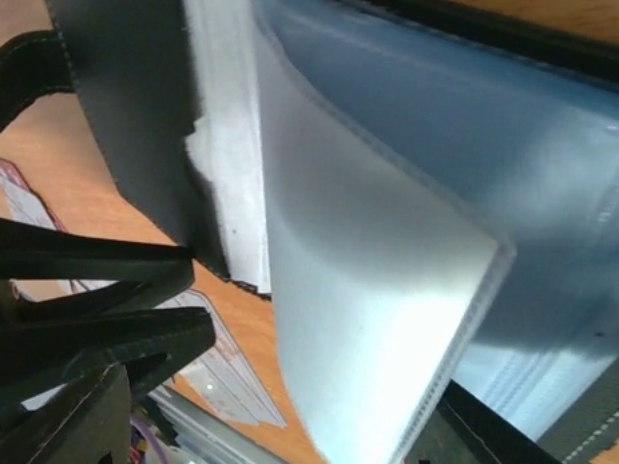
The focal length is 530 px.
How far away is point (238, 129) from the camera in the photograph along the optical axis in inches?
4.44

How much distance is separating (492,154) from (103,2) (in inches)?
3.52

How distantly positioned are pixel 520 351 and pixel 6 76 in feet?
0.471

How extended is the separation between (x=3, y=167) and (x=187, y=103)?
219mm

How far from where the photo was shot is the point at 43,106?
0.189 metres

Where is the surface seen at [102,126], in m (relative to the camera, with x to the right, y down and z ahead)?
(-0.063, -0.032, 0.155)

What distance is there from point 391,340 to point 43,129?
18.2 cm

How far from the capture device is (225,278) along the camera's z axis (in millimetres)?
165

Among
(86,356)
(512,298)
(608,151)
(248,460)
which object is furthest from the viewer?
(248,460)

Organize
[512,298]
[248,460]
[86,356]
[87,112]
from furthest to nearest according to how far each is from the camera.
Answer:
[248,460] → [87,112] → [86,356] → [512,298]

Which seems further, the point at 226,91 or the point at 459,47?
the point at 226,91

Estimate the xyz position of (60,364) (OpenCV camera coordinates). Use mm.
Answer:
(-60, 32, 123)

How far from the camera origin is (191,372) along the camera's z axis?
0.290 m

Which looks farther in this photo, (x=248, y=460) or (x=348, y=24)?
(x=248, y=460)

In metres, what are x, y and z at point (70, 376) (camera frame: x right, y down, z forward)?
(-0.059, 0.036, 0.127)

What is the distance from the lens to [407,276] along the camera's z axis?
0.249ft

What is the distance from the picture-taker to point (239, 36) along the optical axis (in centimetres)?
9.5

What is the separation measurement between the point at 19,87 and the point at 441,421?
0.139 m

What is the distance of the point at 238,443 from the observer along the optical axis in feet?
1.133

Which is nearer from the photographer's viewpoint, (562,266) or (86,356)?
(562,266)

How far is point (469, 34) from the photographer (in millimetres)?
73

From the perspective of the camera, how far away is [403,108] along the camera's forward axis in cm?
7.5
